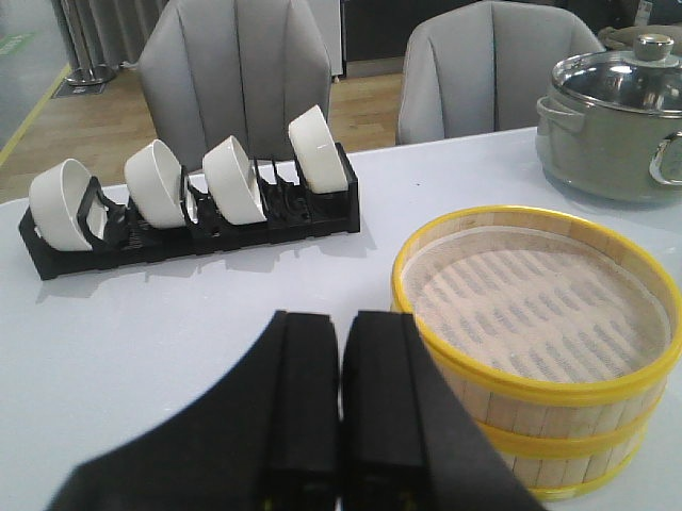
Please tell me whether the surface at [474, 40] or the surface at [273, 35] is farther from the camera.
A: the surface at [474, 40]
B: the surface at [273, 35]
B
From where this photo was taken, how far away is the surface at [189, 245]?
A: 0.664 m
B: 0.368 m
A
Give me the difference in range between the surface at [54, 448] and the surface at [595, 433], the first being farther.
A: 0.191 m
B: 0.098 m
B
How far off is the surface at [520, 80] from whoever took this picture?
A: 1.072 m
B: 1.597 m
A
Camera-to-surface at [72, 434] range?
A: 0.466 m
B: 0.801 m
A
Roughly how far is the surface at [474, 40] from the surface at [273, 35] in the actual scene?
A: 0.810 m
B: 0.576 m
B
